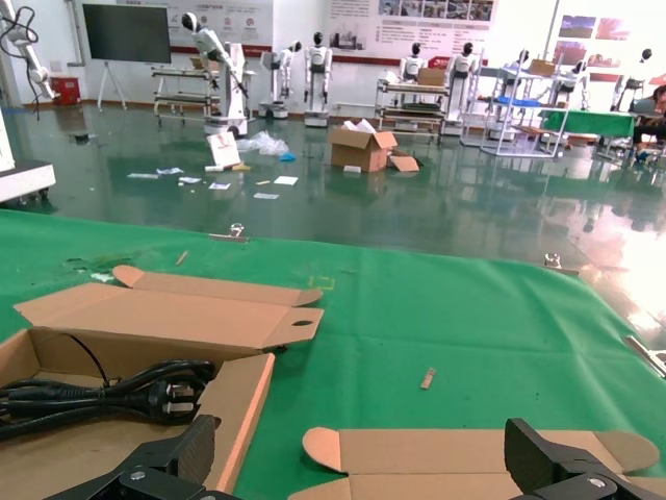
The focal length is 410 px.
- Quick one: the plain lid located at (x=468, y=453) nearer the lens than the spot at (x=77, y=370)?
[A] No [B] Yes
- B
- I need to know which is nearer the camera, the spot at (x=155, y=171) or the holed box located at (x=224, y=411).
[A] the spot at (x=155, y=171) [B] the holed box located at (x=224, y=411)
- B
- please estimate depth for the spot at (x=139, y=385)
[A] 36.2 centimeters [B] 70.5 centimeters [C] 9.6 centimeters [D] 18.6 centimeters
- A
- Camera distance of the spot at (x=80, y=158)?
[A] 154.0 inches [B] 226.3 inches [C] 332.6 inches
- A
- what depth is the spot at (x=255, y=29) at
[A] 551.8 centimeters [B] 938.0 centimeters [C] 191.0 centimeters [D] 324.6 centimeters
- A
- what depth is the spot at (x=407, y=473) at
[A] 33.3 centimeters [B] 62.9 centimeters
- A
